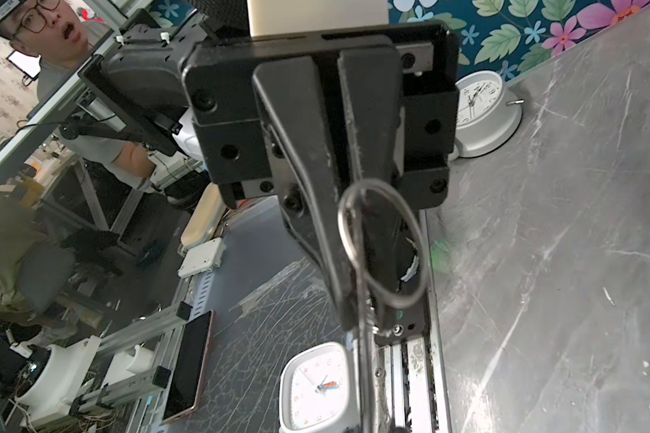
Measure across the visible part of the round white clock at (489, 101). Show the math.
Real span ≈ 11.2 cm
Opposite edges: (488, 153), (490, 70)
Apparent span = √((490 − 488)² + (153 − 70)²) = 83 px
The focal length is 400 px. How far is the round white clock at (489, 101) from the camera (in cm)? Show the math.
Distance = focal length × real span ÷ apparent span = 400 × 11.2 ÷ 83 = 54.0 cm
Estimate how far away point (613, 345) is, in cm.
34.5
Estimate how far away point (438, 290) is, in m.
0.478
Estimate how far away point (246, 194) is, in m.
0.174
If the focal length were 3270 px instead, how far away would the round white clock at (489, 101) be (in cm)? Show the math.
Distance = focal length × real span ÷ apparent span = 3270 × 11.2 ÷ 83 = 441.3 cm
